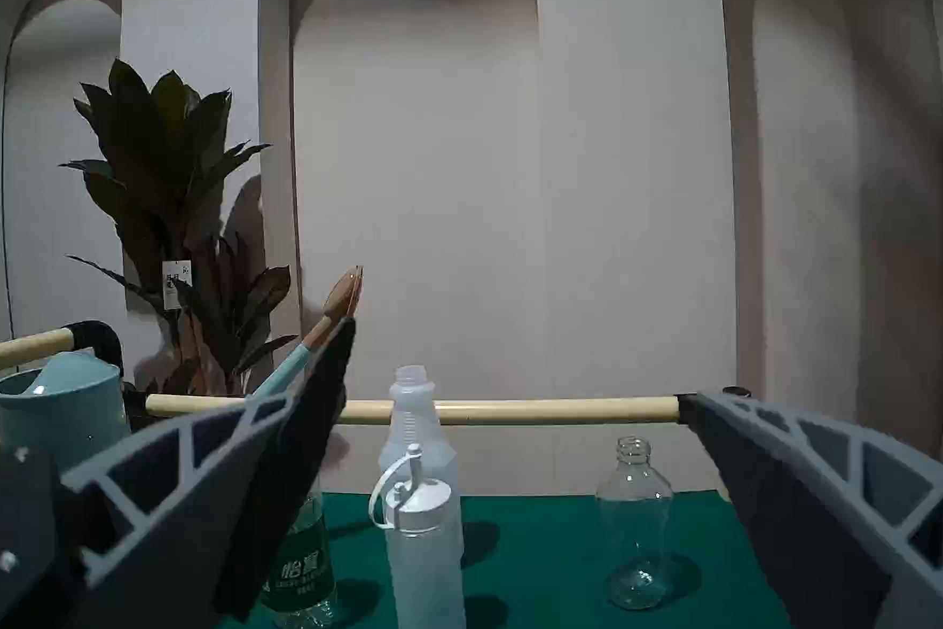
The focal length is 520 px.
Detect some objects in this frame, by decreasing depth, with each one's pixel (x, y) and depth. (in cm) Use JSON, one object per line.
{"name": "green potted plant", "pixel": [165, 163], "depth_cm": 120.2}
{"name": "wooden pole", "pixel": [660, 409], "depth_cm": 54.3}
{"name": "white squeeze bottle", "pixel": [414, 418], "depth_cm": 45.1}
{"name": "clear glass bottle", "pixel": [634, 503], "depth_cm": 39.4}

